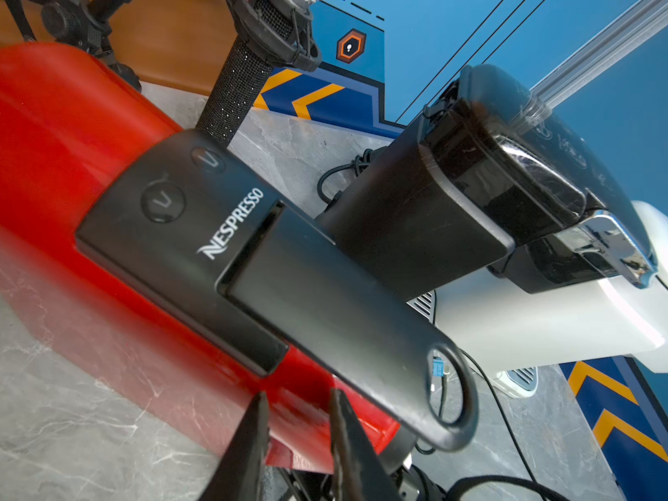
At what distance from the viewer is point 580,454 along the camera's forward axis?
49.1 cm

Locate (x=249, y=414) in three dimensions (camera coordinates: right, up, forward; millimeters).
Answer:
(-25, -44, 78)

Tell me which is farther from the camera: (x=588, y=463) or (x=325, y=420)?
(x=588, y=463)

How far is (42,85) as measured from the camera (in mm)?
76

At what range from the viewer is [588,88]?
23.23 inches

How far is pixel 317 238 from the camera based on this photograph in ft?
0.337

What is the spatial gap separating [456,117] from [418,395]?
172 millimetres

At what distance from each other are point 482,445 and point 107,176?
0.474 metres

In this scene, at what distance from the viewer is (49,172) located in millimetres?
73

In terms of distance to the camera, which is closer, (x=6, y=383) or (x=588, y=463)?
(x=6, y=383)

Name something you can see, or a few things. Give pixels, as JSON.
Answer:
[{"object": "black cord", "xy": [355, 164]}]

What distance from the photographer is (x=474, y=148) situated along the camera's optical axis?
0.633 ft

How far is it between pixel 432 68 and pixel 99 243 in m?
0.566

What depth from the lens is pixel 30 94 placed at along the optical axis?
0.073 metres

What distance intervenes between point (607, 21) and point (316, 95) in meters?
0.509

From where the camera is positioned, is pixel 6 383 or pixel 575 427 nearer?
pixel 6 383

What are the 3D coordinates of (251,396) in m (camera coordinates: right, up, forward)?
(-0.031, -0.050, 0.101)

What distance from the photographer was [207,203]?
0.084 metres
